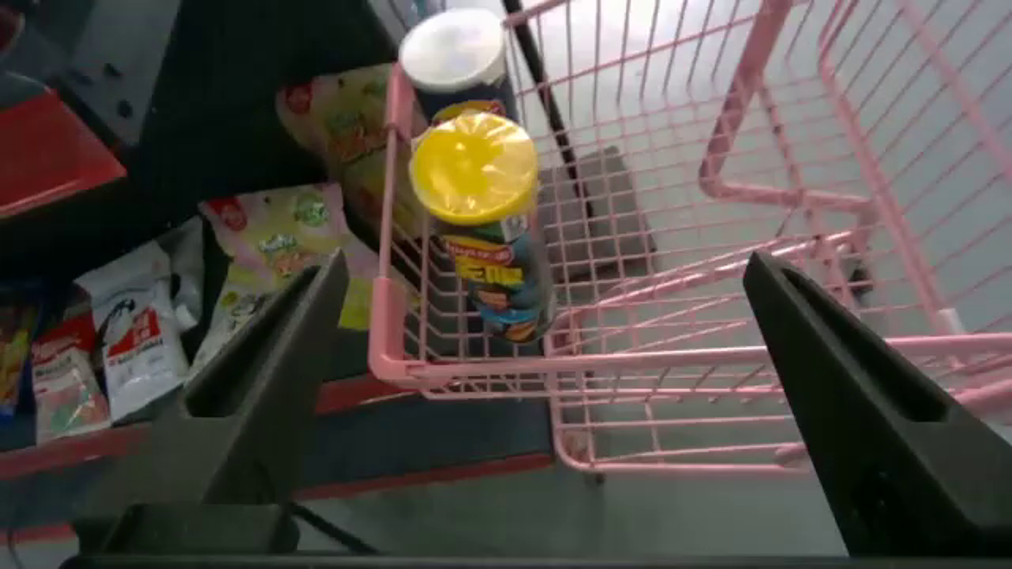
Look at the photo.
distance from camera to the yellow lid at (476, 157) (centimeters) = 27
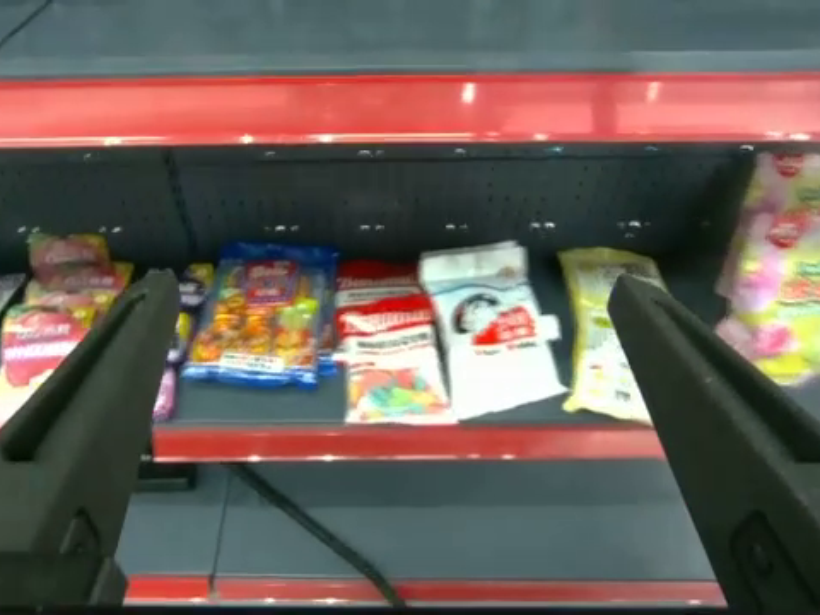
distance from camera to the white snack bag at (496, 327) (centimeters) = 68
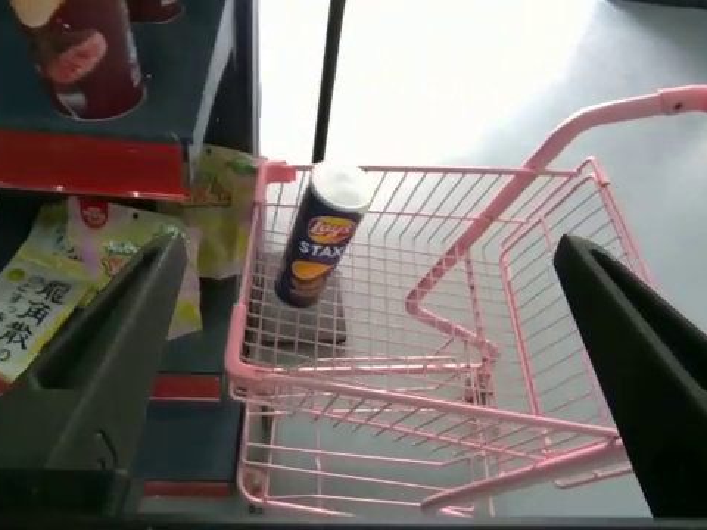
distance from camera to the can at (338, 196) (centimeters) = 48
